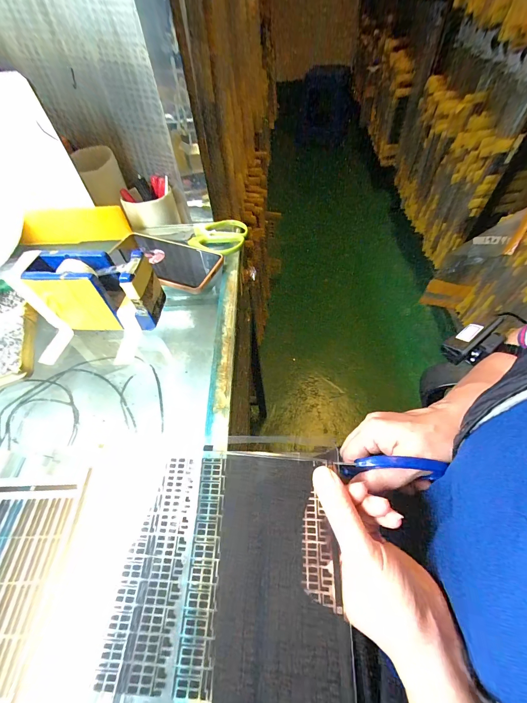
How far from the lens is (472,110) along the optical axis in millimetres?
1047

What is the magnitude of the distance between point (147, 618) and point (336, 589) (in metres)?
0.13

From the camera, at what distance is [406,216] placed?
4.584 ft

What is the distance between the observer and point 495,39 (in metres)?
0.93

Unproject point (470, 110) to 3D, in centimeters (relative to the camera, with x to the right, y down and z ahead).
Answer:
(74.9, -87.2, 105.4)

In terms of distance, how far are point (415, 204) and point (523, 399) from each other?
1450mm

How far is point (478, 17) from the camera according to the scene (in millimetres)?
1014

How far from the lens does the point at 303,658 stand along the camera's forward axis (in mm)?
179

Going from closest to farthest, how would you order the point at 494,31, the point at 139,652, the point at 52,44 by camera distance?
the point at 139,652 < the point at 52,44 < the point at 494,31

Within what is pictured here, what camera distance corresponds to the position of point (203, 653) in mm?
186

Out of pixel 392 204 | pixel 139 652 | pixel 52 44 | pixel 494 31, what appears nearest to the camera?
pixel 139 652

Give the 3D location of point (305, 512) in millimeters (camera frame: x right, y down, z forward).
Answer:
(31, 120, 218)

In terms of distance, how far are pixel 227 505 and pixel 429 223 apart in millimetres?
1442

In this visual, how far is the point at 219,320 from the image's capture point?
1.143 feet

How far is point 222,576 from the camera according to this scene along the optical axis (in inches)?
8.05

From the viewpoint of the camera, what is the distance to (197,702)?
6.89 inches

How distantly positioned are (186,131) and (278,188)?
97.0cm

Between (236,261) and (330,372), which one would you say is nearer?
(236,261)

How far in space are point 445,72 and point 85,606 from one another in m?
1.88

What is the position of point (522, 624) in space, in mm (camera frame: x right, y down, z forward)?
(133, 140, 149)

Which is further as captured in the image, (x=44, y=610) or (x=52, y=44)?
(x=52, y=44)

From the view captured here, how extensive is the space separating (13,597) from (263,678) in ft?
0.60
